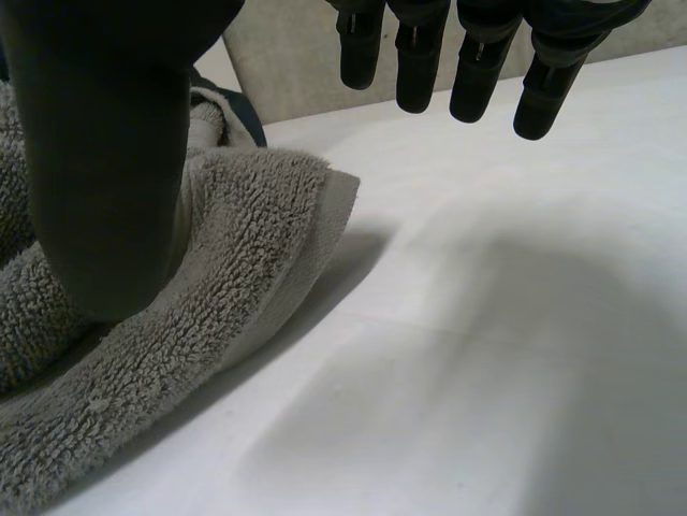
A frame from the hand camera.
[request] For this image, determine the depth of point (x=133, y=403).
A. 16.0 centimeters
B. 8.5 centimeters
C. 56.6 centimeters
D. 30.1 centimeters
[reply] A
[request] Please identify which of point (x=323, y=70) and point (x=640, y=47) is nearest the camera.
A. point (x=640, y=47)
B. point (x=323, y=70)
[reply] A
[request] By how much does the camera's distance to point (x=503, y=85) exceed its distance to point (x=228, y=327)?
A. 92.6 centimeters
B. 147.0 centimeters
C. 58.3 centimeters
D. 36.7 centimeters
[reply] D
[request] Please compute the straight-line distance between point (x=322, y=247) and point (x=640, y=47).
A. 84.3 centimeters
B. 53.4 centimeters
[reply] B
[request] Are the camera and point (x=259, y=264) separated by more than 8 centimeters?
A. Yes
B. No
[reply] A
